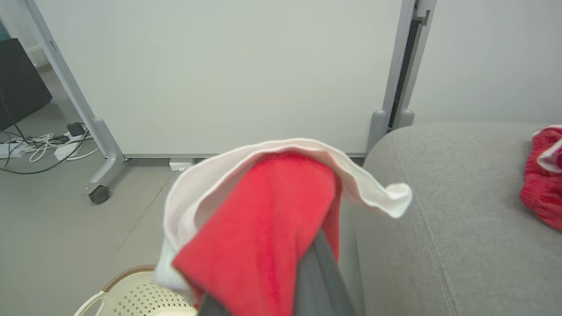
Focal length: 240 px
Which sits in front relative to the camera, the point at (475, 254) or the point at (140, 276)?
The point at (475, 254)
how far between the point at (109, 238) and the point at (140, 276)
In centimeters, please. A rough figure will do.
34 cm
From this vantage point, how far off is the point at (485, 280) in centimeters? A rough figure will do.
20 cm
